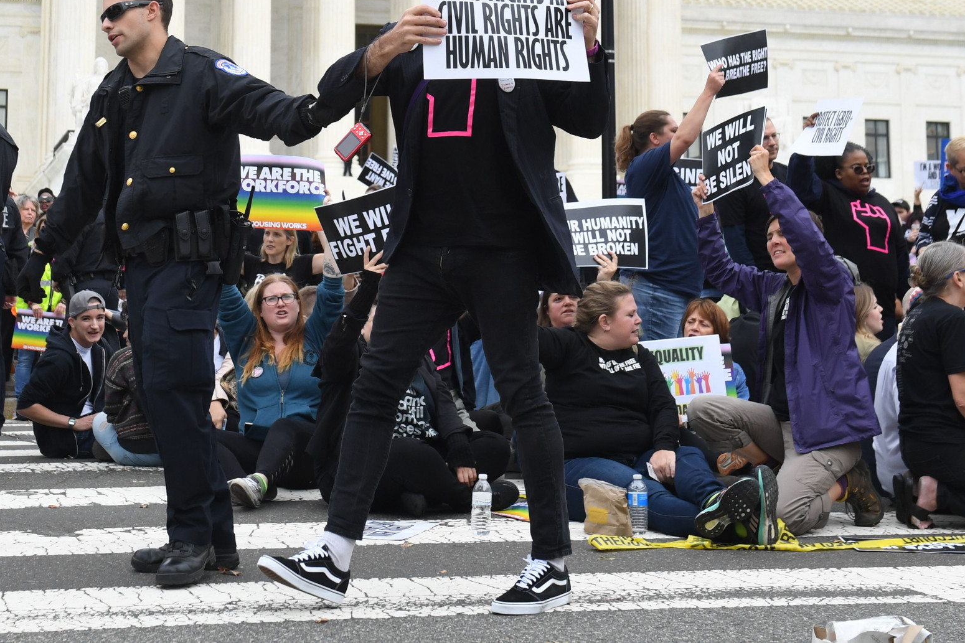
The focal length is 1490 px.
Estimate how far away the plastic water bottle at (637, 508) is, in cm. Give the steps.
Opposite edges: (637, 472), (638, 537)
Physical span ~ 31.8 cm
Span in pixels = sqrt((638 - 637)**2 + (537 - 472)**2) = 65 px
Distance from the camera = focal length * physical span / span in pixels = 1490 * 31.8 / 65 = 729.0 cm
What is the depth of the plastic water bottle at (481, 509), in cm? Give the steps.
Opposite edges: (483, 473), (481, 537)
Physical span ~ 30.1 cm
Span in pixels = sqrt((483 - 481)**2 + (537 - 473)**2) = 64 px
Distance from the camera = focal length * physical span / span in pixels = 1490 * 30.1 / 64 = 700.8 cm
